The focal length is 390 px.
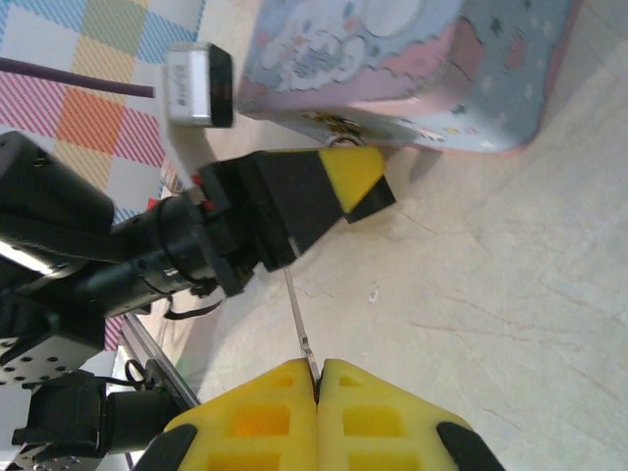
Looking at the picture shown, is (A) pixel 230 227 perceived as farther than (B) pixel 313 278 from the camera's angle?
No

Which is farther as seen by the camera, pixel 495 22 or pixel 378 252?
pixel 378 252

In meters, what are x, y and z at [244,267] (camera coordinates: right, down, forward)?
(-0.033, 0.016, 0.199)

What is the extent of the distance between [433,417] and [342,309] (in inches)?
7.37

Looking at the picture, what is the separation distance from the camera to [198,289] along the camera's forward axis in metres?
0.233

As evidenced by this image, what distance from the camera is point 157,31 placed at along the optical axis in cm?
68.1

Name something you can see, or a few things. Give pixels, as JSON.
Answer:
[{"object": "key", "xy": [301, 329]}]

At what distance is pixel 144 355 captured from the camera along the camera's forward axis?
1.863 ft

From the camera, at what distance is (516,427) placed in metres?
0.158

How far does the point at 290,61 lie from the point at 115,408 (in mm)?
379

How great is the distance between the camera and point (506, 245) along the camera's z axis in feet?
0.574

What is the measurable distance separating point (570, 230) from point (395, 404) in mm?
129

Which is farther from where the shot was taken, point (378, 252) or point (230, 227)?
point (378, 252)

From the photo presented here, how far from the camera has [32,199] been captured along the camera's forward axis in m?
0.172

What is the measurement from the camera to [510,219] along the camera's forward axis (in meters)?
0.175

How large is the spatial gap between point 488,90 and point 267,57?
140 mm

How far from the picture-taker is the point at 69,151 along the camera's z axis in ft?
2.050

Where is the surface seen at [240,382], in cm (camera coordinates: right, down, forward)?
(-6.0, 12.7, 33.6)
